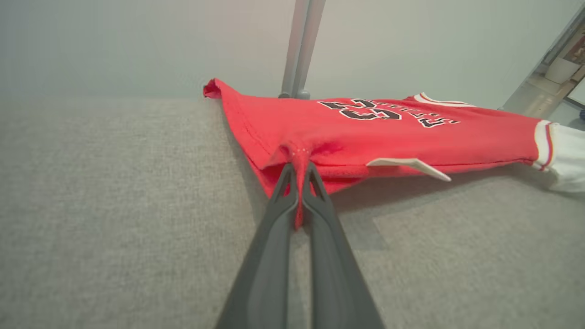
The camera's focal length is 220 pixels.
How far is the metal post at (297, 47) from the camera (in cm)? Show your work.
Physical size ≈ 6.5 cm
Edge pixels: (288, 46), (313, 50)
Size in the image = √((313 − 288)² + (50 − 46)²) = 25 px
Distance = focal length × physical size / size in the image = 220 × 6.5 / 25 = 57.2 cm
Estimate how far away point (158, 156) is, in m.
0.163
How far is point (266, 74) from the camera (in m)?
0.556
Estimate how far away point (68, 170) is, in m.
0.140
